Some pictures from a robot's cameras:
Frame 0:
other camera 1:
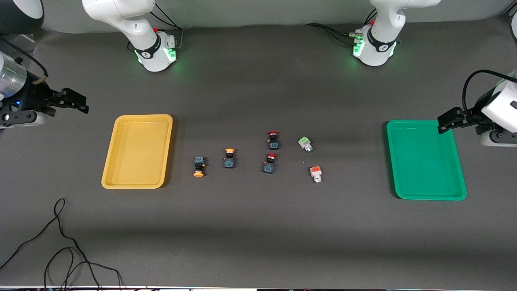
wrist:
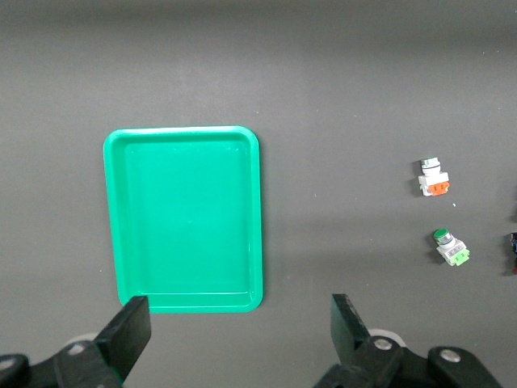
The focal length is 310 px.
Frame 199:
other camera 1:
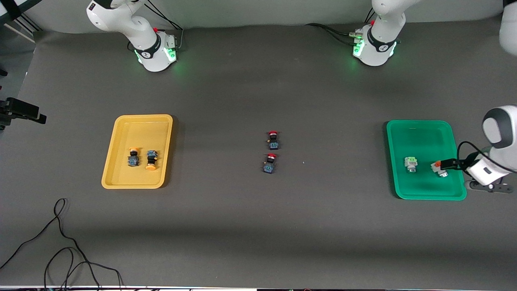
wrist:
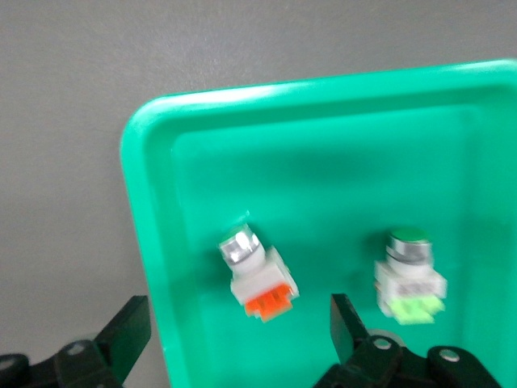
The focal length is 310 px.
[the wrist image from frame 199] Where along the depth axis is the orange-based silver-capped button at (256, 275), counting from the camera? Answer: 21.2 centimeters
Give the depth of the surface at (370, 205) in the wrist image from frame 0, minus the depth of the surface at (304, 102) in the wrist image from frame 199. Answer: 37.3 centimeters
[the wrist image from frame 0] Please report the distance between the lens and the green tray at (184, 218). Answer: 56.9 centimeters
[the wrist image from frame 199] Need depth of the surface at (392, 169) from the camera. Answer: 22.1 centimeters
